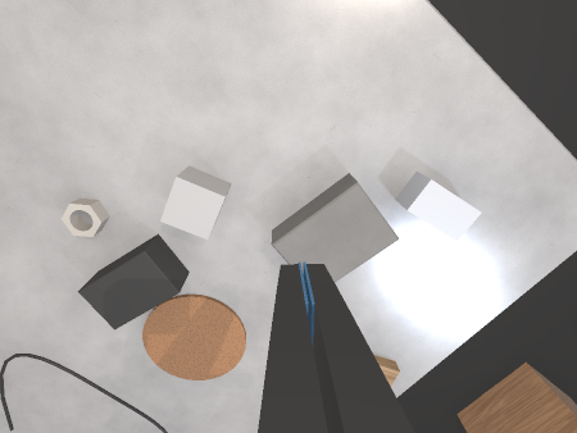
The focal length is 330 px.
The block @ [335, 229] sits 23.5 cm from the camera.
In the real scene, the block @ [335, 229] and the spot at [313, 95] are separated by 9.5 cm, point to point.
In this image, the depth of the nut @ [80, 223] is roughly 25.2 cm.
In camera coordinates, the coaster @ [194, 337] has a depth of 29.5 cm.
